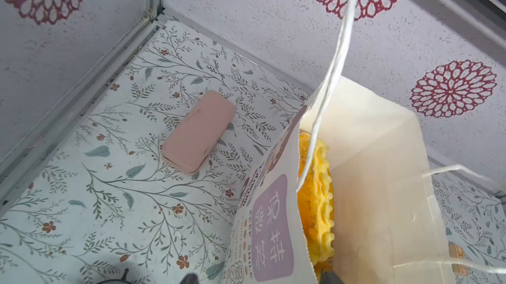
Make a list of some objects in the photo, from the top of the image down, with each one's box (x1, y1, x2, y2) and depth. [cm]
1. pink phone case: [162, 90, 236, 174]; 41.4 cm
2. yellow object: [298, 132, 335, 279]; 29.4 cm

